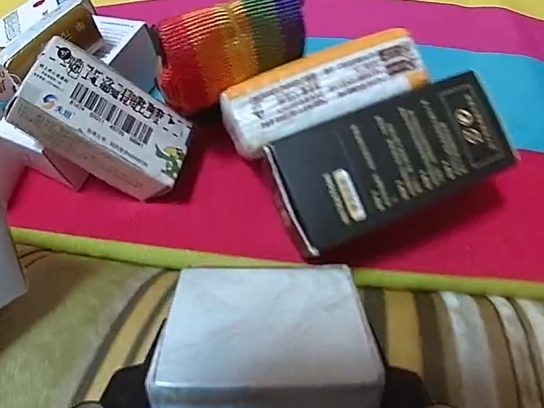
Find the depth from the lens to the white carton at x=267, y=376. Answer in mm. 78 mm.
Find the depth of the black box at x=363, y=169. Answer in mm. 137 mm.
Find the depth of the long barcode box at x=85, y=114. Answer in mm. 153 mm.
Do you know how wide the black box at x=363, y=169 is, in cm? 3.6 cm.
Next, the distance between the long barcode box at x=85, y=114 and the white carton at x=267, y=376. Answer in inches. 4.8 in.
